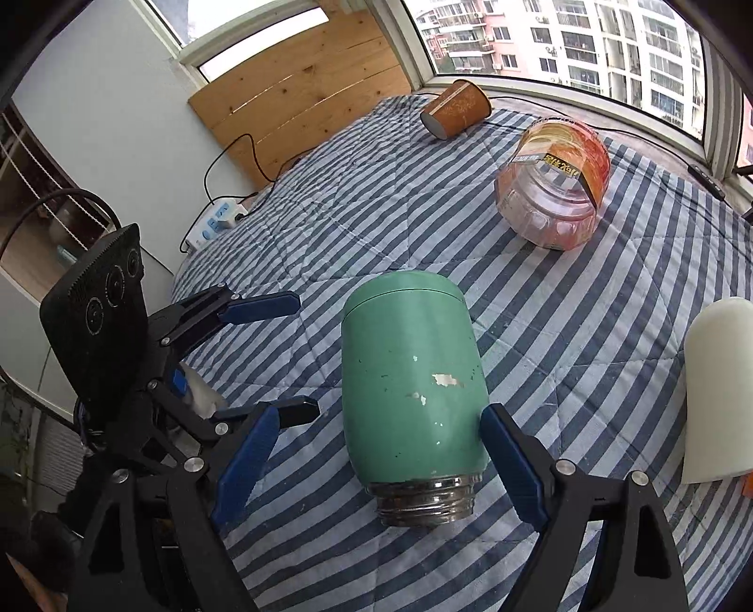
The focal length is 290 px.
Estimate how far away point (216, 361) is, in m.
0.283
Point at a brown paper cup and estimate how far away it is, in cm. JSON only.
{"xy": [461, 105], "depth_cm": 28.3}
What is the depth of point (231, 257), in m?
0.382
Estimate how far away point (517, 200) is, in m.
0.172
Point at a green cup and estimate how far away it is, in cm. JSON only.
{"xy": [414, 385], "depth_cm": 11.8}
